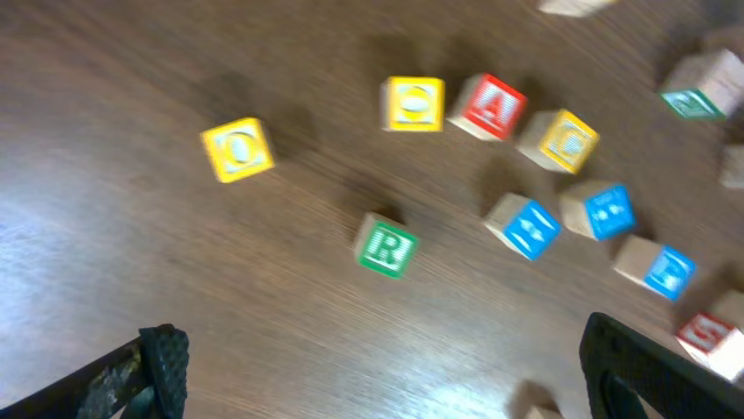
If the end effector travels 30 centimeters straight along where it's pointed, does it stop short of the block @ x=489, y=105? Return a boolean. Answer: false
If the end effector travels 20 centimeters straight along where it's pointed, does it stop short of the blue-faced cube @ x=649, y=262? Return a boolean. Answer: false
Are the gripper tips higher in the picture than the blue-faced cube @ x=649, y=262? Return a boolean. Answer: false
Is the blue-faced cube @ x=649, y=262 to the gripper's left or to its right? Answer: right
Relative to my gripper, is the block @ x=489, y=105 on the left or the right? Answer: right
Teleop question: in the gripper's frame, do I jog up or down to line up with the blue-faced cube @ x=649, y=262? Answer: down
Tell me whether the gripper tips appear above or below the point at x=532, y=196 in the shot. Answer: below
